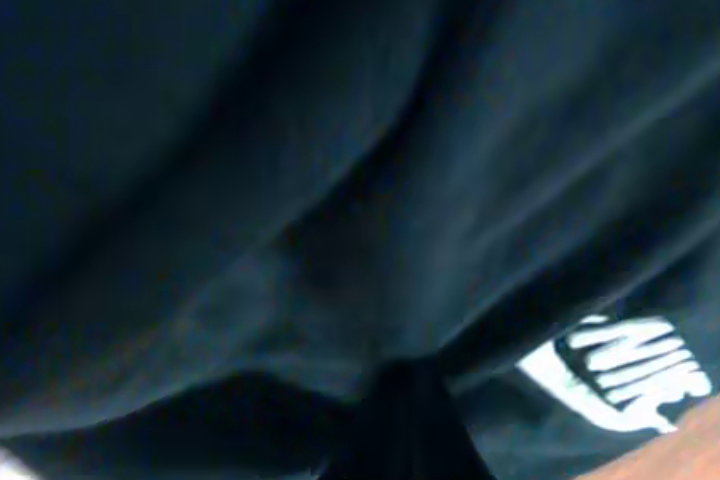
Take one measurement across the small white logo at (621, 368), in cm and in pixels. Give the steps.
Physical size ≈ 3.3 cm
Edges: (581, 413), (666, 320)
Apparent size = √((666 − 581)² + (413 − 320)²) = 126 px
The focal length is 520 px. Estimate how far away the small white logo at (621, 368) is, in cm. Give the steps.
Distance from the camera = focal length × physical size / apparent size = 520 × 3.3 / 126 = 13.6 cm
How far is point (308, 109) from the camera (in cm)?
7.6
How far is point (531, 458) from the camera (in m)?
0.145
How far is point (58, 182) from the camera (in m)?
0.071
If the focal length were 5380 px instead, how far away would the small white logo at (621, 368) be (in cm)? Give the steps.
Distance from the camera = focal length × physical size / apparent size = 5380 × 3.3 / 126 = 140.9 cm
